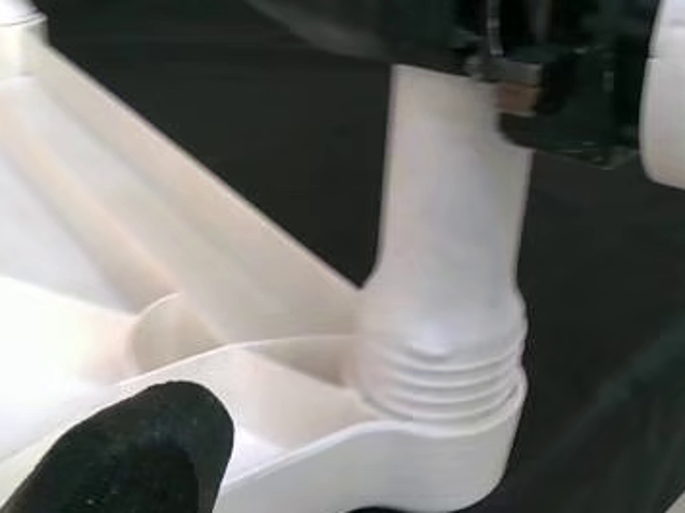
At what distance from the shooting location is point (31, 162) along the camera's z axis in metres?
0.42

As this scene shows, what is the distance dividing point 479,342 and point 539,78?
93 mm

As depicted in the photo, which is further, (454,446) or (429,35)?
(454,446)

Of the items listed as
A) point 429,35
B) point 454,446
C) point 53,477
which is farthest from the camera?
point 454,446

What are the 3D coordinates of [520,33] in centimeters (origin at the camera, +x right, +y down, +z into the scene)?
(3.3, -4.1, 14.6)

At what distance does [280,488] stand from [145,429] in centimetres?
14.4

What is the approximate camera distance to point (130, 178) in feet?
1.30

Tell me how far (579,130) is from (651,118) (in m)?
0.01

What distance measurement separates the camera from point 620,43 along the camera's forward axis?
0.453 feet

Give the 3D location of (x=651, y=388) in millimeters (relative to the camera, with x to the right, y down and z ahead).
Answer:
(127, 54, 312)

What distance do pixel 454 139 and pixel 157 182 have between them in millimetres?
230

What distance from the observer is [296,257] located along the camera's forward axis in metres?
0.30

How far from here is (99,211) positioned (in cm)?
37.0

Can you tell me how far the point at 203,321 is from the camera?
30.2cm

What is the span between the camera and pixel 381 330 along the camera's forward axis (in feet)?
0.74

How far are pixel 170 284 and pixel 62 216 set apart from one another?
8.2 centimetres

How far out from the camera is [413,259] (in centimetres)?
21.3

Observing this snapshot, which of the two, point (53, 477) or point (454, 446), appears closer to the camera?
point (53, 477)

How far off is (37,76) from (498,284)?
385 millimetres

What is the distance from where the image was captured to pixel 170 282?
0.32 meters

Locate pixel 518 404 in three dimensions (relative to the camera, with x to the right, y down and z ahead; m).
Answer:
(0.055, 0.046, 0.241)

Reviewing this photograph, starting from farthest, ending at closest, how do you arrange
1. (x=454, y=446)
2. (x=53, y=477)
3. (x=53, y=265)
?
1. (x=53, y=265)
2. (x=454, y=446)
3. (x=53, y=477)
